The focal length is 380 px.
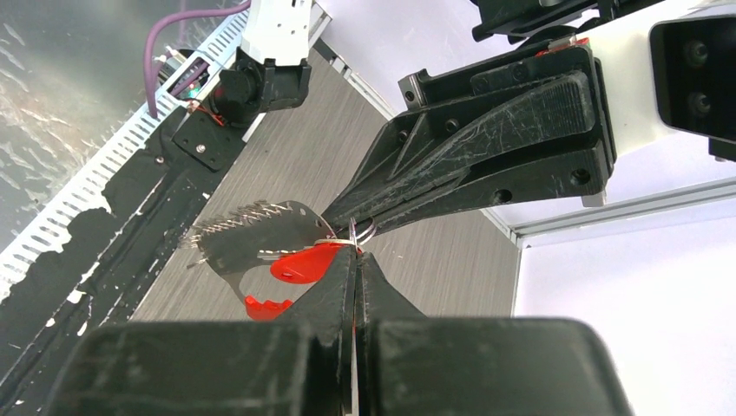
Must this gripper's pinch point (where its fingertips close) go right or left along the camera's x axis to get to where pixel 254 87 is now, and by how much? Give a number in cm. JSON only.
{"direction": "left", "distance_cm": 12.1}

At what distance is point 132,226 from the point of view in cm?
42.6

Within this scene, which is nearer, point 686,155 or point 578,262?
point 686,155

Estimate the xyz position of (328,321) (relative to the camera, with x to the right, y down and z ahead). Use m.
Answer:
(-0.007, 0.023, 0.078)

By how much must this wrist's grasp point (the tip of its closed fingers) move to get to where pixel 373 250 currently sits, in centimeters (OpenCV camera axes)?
(2.1, 4.8, 50.4)

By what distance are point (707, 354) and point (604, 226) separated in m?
0.319

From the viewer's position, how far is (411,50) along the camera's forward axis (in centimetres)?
71.9

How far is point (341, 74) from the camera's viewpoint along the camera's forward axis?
2.321ft

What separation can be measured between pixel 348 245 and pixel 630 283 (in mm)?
827

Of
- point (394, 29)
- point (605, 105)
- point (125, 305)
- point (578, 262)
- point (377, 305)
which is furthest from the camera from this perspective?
point (578, 262)

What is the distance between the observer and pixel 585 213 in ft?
2.930

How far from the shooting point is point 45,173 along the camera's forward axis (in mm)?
386

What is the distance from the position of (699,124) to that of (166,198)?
48.5cm

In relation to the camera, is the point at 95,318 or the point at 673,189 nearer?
the point at 95,318

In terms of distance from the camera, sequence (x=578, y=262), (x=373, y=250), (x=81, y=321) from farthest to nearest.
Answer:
(x=578, y=262), (x=373, y=250), (x=81, y=321)

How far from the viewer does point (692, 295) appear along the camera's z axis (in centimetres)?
66.8

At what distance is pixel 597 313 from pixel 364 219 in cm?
79.6

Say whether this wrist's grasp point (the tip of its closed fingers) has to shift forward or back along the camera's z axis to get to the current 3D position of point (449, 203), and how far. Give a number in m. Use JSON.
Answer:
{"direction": "forward", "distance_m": 0.023}

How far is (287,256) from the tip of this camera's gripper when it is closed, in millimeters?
43

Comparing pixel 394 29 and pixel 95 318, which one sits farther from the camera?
pixel 394 29

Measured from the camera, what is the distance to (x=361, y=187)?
183mm

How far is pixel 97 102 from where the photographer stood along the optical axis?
17.00 inches

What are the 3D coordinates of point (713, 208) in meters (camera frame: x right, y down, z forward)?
(0.672, -0.008, 0.714)

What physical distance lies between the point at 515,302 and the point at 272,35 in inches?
31.58

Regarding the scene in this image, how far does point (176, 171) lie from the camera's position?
1.548 ft

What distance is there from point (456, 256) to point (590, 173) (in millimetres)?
663

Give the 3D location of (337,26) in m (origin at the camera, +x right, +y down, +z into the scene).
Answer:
(-0.051, -0.365, 0.731)
